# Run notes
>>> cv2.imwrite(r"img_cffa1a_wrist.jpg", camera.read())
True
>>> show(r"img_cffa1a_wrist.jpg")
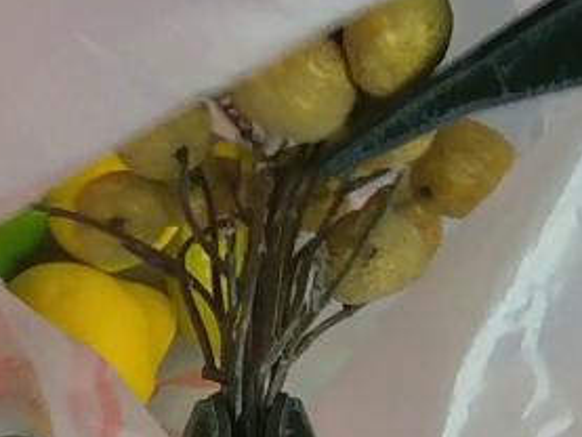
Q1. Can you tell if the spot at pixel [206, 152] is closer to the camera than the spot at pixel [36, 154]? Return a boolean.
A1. False

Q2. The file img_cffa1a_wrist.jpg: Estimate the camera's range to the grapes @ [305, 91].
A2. The camera is 5.7 in from the grapes @ [305, 91].

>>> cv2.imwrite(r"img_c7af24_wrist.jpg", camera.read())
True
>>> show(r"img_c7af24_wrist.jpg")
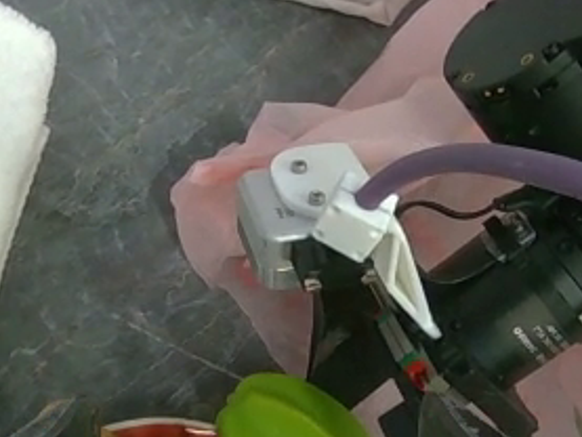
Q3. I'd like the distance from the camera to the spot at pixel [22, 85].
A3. Its depth is about 15.1 in.

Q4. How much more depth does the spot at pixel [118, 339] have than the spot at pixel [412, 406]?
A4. Depth difference is 5.2 in.

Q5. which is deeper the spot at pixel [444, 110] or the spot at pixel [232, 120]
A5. The farther one is the spot at pixel [232, 120].

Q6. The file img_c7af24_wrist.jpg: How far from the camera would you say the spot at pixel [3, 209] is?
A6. Roughly 14.5 in from the viewpoint.

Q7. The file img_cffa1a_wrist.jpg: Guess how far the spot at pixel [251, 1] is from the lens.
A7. Maybe 5.1 in.

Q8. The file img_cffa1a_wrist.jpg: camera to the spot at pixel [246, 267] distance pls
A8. Around 6.0 in.

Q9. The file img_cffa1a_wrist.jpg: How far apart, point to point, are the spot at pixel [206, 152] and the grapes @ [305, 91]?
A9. Somewhere around 1.2 in.

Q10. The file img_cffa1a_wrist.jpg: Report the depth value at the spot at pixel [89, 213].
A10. About 6.9 in.

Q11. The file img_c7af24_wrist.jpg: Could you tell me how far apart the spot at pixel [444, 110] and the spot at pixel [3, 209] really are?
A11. Just about 7.8 in.

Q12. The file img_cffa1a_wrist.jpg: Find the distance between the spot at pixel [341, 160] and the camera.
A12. 6.0 in from the camera.

